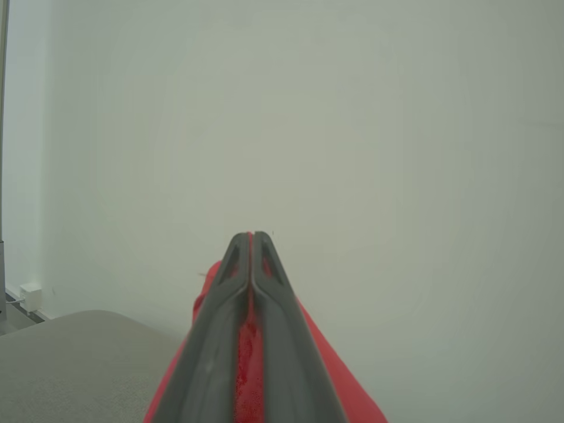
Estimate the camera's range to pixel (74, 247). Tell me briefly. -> Seen from the camera, pixel (74, 247) lies at a depth of 91.8 centimetres.
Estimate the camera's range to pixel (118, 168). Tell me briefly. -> Seen from the camera, pixel (118, 168) lies at a depth of 83.7 centimetres.
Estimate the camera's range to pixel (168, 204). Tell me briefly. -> Seen from the camera, pixel (168, 204) lies at a depth of 75.6 centimetres.
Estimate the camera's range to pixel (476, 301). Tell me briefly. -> Seen from the camera, pixel (476, 301) lies at a depth of 47.9 centimetres.
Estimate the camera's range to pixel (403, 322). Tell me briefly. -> Seen from the camera, pixel (403, 322) lies at a depth of 52.0 centimetres.
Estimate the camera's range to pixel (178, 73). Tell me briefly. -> Seen from the camera, pixel (178, 73) lies at a depth of 74.4 centimetres.
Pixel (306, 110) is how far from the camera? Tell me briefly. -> Measured from the camera, pixel (306, 110) is 61.0 centimetres away.
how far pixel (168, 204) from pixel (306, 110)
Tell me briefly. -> A string stretched from pixel (168, 204) to pixel (306, 110) would measure 42.6 centimetres.
